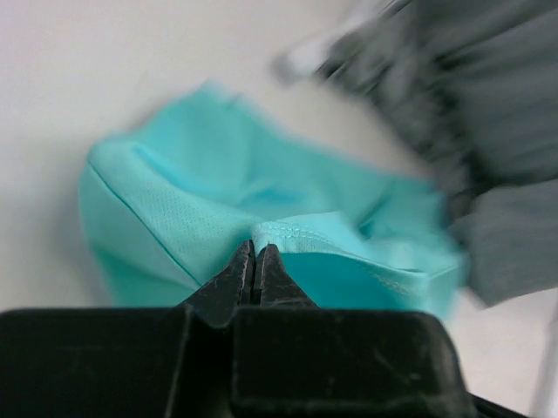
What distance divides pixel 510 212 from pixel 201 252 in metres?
0.277

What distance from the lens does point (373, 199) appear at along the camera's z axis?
0.358 m

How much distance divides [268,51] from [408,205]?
22.4cm

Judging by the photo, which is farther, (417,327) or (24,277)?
(24,277)

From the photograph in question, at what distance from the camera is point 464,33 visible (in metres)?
0.441

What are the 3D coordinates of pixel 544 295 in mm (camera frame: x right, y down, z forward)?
(467, 143, 581)

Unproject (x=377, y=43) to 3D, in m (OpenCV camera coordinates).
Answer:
(0.121, -0.194, 0.391)

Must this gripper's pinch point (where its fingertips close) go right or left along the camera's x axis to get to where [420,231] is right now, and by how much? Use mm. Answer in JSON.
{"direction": "right", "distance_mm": 160}

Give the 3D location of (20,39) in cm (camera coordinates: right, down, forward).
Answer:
(-17.1, -11.7, 23.0)

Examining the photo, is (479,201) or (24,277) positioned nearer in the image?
(24,277)

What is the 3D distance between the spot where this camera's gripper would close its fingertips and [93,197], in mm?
116

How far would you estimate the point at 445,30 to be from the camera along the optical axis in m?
0.478

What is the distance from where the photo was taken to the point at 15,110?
21.8cm

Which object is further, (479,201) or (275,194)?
(479,201)

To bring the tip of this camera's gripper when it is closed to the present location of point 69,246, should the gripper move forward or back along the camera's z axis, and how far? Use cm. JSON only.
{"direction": "forward", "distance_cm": 6.5}

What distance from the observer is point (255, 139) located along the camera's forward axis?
296mm

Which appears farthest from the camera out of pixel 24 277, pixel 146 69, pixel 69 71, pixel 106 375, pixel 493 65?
pixel 493 65

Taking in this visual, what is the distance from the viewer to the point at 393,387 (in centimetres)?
3.0

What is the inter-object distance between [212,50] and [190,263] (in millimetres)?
225

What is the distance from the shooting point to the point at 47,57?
23.6 cm

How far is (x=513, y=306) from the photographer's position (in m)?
0.511

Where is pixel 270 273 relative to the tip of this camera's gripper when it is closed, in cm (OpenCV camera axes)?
(0.5, 0.2, -4.3)

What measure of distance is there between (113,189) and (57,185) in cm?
4.6

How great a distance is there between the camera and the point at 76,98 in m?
0.240

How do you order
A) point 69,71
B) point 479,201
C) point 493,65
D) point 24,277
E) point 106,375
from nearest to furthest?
1. point 106,375
2. point 24,277
3. point 69,71
4. point 479,201
5. point 493,65

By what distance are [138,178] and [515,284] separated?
0.322 m

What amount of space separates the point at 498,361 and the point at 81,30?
23.14 inches
